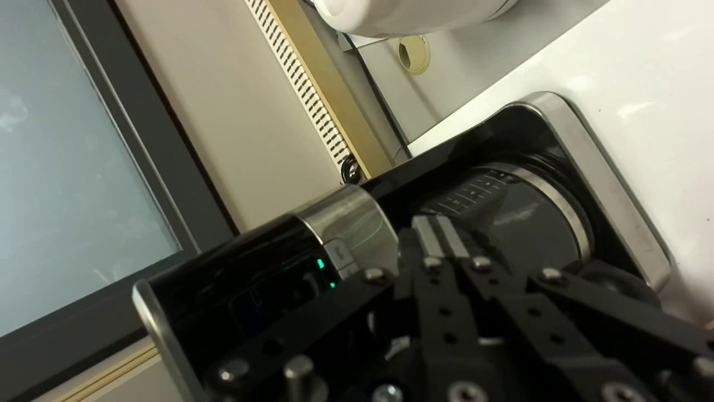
Query: What's the straight distance from the spot at <150, 39> over to the spot at <303, 137>? Answer in centimeters.
Result: 27.6
Query: Camera-wise, the spot at <303, 137> or the spot at <511, 369>, which is closer?
Result: spot at <511, 369>
Query: What's the camera's distance to the spot at <542, 246>? Answer in centimeters.
Result: 30.8
Query: depth of the spot at <491, 296>
Answer in centimeters.
Result: 11.1
Query: camera distance: the spot at <225, 29> less than the spot at <655, 243>?
Result: No
